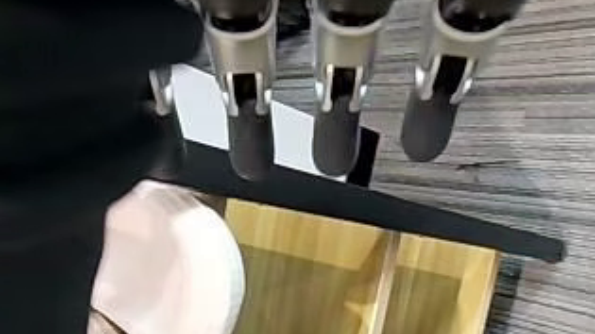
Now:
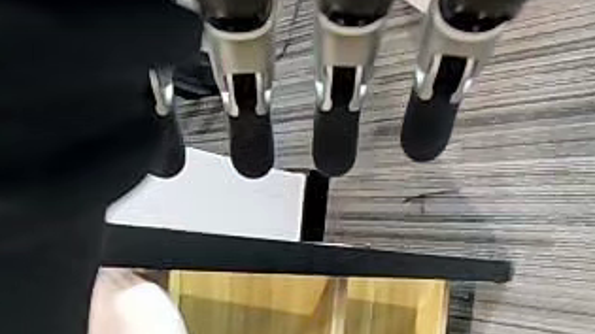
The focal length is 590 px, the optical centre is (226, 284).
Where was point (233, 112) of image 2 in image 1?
on the gripper
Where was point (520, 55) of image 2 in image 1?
out of view
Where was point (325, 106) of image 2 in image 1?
on the gripper
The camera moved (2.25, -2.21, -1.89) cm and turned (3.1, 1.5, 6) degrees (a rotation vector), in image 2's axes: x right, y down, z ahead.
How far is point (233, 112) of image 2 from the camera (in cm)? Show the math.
In image 1: it moves with the camera, so can't triangulate
Depth by eye ≈ 16.1 cm
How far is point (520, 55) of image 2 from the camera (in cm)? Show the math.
In image 1: out of view, so can't triangulate
Depth by eye ≈ 66.6 cm
